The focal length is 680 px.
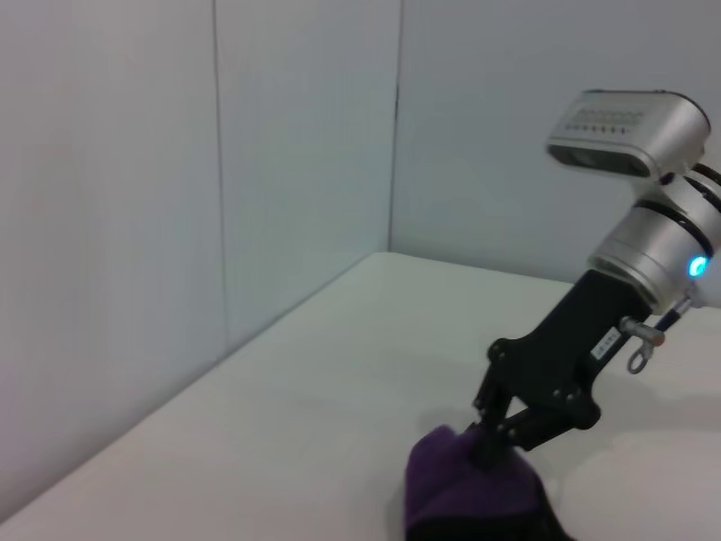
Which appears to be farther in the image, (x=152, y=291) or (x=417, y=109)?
(x=417, y=109)

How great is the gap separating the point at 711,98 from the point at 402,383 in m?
0.507

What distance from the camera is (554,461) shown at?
1.777 feet

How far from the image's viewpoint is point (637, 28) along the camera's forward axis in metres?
0.807

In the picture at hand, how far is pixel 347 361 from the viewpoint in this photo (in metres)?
0.678

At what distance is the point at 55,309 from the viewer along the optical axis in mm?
471

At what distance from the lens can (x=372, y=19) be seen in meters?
0.826

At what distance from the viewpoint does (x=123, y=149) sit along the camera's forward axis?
1.630ft

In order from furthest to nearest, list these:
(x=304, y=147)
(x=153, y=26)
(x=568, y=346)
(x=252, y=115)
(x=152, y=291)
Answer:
1. (x=304, y=147)
2. (x=252, y=115)
3. (x=152, y=291)
4. (x=153, y=26)
5. (x=568, y=346)

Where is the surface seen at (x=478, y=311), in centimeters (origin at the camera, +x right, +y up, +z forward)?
(14.6, -4.4, 80.5)

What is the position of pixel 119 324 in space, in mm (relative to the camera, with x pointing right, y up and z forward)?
(-179, -39, 530)

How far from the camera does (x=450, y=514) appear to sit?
428 millimetres

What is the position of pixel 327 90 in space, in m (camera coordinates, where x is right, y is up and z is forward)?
(-0.029, 0.201, 0.756)

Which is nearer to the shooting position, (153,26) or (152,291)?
(153,26)

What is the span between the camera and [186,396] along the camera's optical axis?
605 mm

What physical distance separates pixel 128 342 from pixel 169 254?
78 millimetres

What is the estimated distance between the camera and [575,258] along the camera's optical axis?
0.919 meters

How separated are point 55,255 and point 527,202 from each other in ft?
2.077

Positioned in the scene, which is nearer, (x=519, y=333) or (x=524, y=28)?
(x=519, y=333)

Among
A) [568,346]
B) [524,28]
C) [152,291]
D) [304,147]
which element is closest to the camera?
[568,346]

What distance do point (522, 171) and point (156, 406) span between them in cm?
56.2

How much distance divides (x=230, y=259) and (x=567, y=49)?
1.630 ft

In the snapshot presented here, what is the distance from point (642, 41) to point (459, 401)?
496 mm
